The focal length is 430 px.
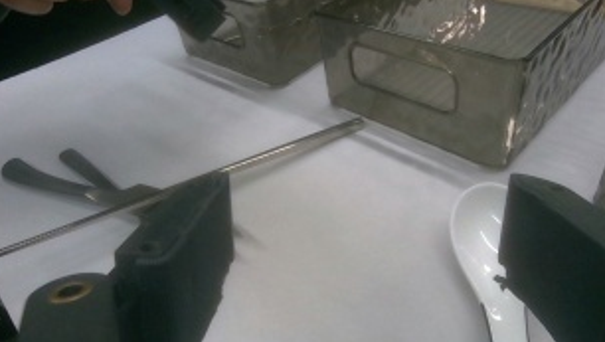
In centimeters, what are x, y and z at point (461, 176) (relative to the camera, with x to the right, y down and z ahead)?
(10.0, 0.4, 26.4)

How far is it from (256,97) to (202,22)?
120mm

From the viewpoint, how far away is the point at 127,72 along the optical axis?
45.5cm

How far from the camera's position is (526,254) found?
3.53 inches

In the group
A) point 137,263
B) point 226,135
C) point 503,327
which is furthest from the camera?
point 226,135

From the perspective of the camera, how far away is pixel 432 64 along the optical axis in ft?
0.810

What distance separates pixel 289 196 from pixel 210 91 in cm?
16.9

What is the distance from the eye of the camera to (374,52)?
10.97 inches

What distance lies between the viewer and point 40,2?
275 millimetres

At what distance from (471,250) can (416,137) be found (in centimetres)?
10.7

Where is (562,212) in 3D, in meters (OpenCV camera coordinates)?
(0.050, 0.008, 0.080)

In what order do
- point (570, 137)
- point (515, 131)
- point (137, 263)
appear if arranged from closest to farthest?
1. point (137, 263)
2. point (515, 131)
3. point (570, 137)

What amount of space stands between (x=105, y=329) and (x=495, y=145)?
24.1 centimetres

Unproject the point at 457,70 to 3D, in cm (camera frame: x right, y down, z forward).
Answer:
(8.7, -5.7, 23.7)

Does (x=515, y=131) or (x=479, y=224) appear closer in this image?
(x=479, y=224)

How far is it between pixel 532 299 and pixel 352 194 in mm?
181

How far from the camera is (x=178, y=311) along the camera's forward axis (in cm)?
7.0

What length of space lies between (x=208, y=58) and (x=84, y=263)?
0.806ft

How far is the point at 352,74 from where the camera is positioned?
0.306m

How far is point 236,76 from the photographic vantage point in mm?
412

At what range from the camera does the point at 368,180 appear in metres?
0.275

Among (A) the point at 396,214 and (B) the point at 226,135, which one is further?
(B) the point at 226,135

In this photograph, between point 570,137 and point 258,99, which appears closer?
point 570,137
